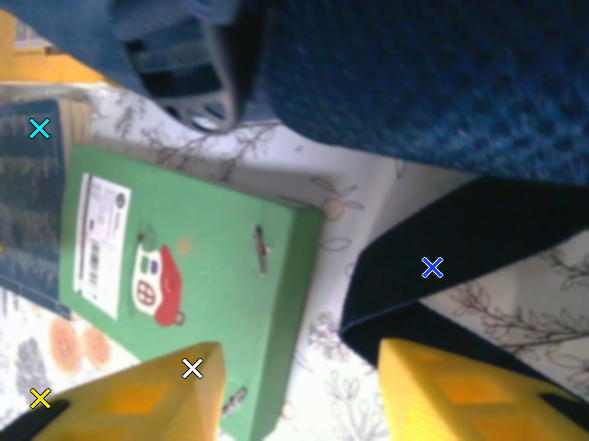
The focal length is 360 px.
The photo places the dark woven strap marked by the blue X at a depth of ten centimetres.
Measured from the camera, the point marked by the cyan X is twenty-one centimetres away.
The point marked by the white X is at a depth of seven centimetres.
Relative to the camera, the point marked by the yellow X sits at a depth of twenty-five centimetres.
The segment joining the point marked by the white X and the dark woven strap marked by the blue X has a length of seven centimetres.
